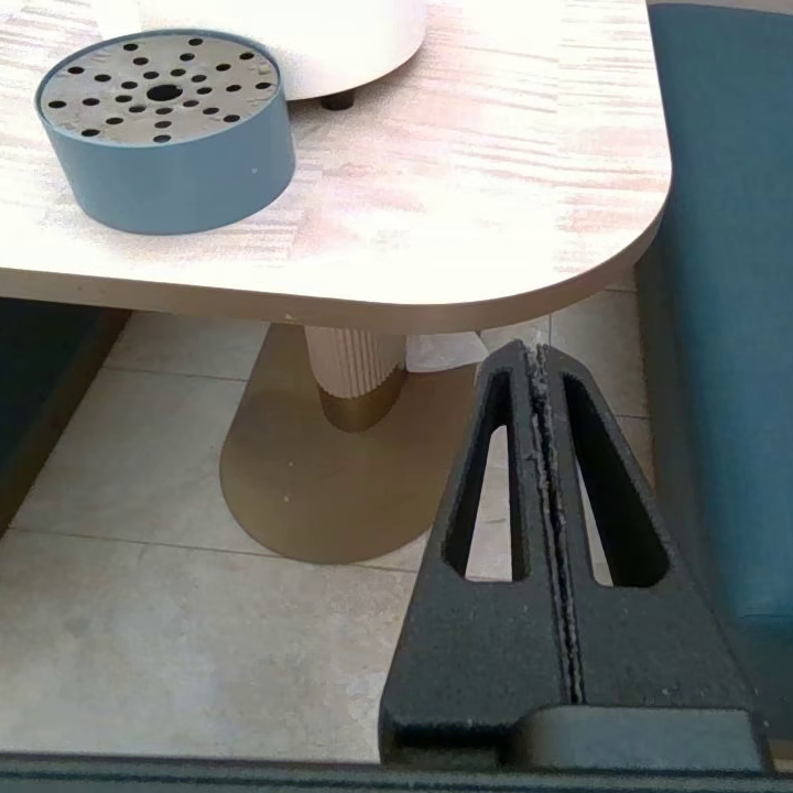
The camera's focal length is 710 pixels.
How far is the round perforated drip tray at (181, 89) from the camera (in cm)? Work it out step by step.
Actual span ≈ 12.0 cm
Edges: (43, 89), (279, 89)
Span in the image = 279 - 43 = 236 px
Depth = focal length · actual span / span in the image = 710 · 12.0 / 236 = 36.1 cm
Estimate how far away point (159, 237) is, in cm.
35.7
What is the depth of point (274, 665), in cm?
93.4
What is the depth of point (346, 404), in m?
1.140
